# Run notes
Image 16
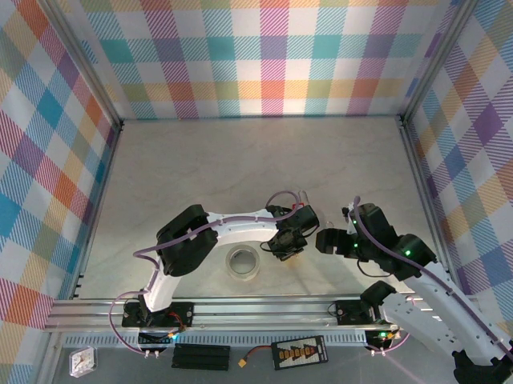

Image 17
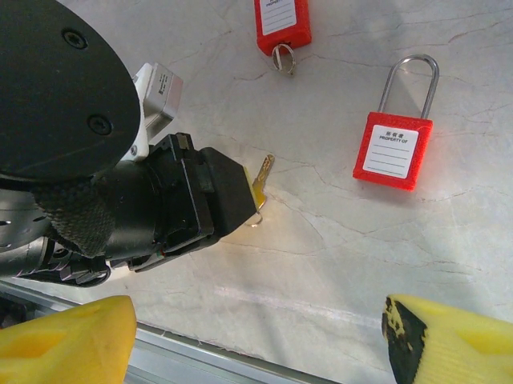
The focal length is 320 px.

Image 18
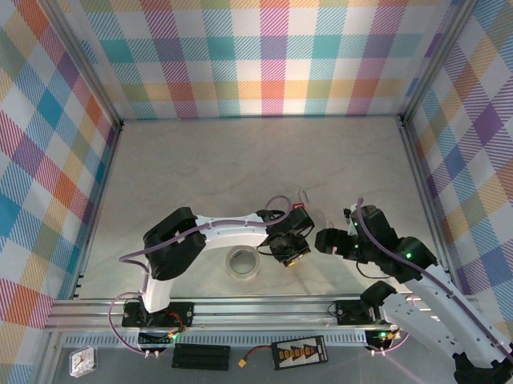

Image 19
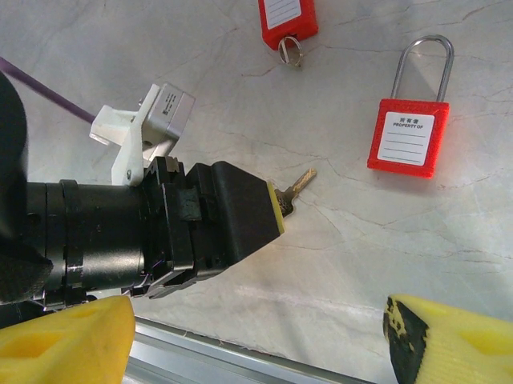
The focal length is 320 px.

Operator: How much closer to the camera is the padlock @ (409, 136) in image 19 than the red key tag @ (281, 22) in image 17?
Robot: 1.7 inches.
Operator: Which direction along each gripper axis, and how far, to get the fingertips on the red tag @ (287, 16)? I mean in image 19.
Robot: 0.9 inches right / 3.4 inches up / 7.6 inches forward.
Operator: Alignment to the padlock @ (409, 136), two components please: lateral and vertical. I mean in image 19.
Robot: 3.7 inches right / 0.8 inches up.
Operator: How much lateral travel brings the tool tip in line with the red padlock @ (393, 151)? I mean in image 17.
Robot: 3.4 inches right.
